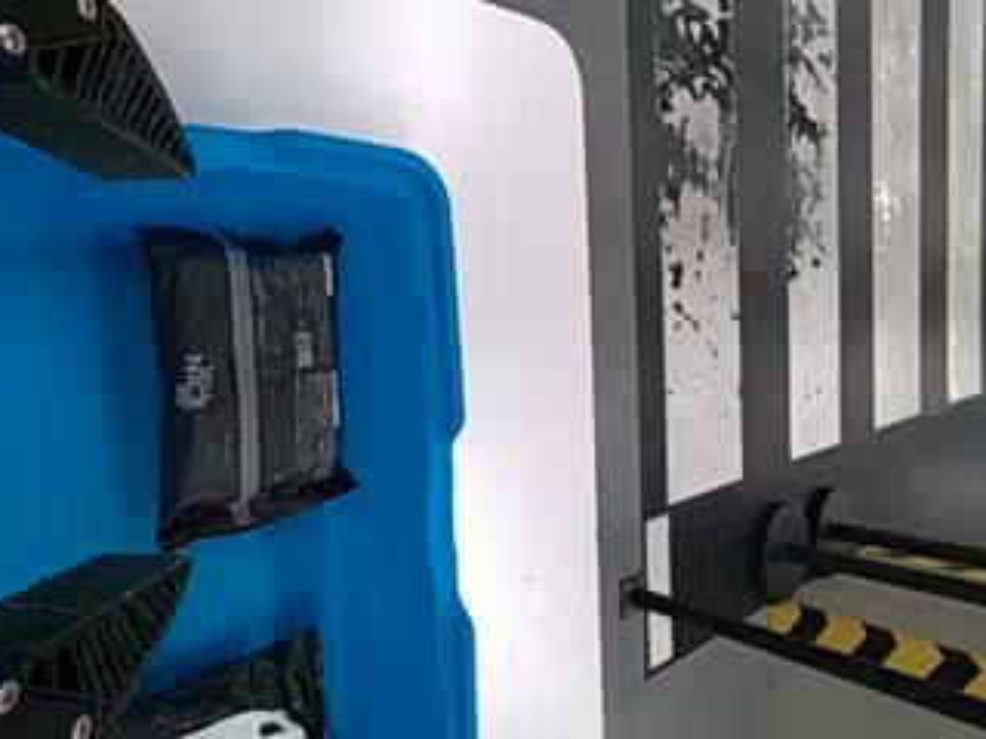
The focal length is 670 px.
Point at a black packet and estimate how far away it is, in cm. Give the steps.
Pixel: (244, 297)
Edges: (240, 238), (258, 524)
Size in pixels = sqrt((258 - 240)**2 + (524 - 238)**2) = 287 px
Physical size ~ 12.2 cm
Depth = focal length * physical size / size in pixels = 670 * 12.2 / 287 = 28.5 cm
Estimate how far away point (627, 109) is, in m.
1.678
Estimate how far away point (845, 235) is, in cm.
251.1
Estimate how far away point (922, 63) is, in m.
2.958
